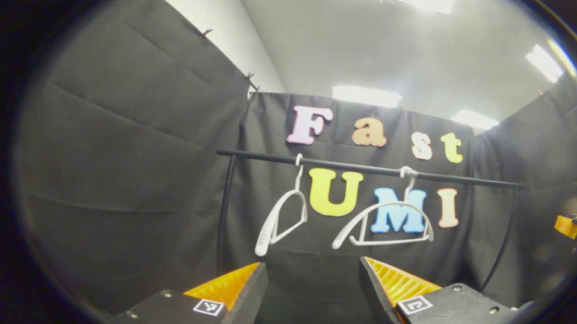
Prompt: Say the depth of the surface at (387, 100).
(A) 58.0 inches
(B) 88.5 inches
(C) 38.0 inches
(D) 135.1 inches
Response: (D)

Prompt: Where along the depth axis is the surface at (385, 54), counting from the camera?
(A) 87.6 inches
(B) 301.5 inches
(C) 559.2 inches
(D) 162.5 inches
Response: (A)

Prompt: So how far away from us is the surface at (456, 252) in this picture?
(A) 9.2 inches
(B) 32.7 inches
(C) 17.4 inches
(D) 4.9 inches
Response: (B)

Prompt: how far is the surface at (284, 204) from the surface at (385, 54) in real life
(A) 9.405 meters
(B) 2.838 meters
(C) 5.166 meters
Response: (B)

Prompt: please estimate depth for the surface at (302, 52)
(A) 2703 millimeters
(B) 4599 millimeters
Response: (A)

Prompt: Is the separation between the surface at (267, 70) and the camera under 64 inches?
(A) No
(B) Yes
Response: (A)

